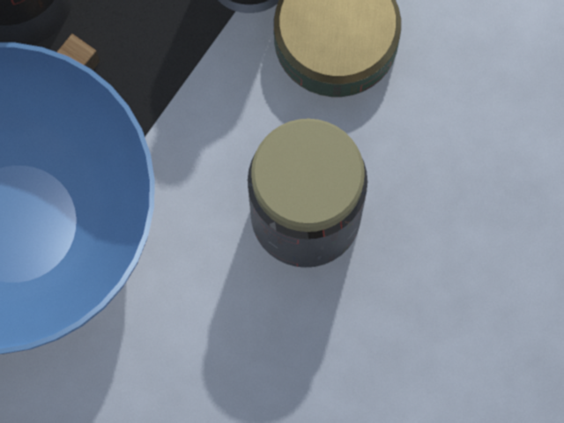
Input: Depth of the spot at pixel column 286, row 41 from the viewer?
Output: 93.2 cm.
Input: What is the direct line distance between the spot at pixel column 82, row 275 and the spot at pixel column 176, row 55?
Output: 16.7 cm.
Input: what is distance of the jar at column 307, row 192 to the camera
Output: 83.3 cm.
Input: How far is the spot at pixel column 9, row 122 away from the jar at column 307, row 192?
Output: 22.6 cm.
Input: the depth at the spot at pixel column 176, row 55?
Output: 96.6 cm.
